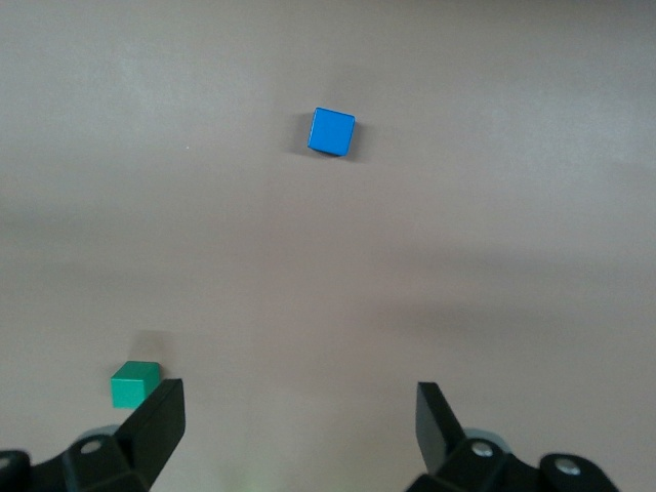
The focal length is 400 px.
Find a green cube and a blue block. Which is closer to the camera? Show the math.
Green cube: at (135, 379), depth ≈ 56.2 cm
Blue block: at (331, 130), depth ≈ 48.2 cm
Depths: 48.2 < 56.2
Closer to the camera: blue block
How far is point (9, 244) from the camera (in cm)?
56.3
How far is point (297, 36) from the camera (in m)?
0.502
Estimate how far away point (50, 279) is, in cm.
57.5
